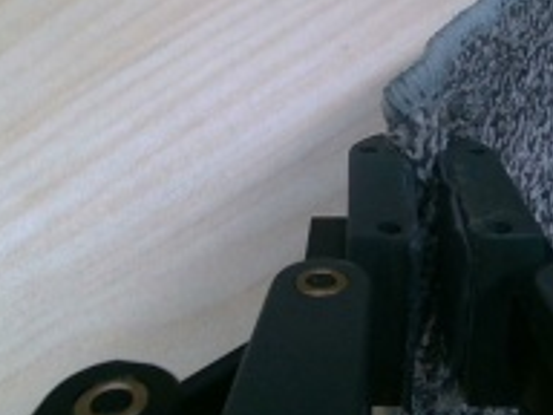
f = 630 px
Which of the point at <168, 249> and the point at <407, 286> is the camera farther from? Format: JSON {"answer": "point at <168, 249>"}
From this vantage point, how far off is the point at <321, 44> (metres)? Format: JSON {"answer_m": 0.17}
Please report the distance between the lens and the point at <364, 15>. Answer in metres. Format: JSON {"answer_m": 0.18}
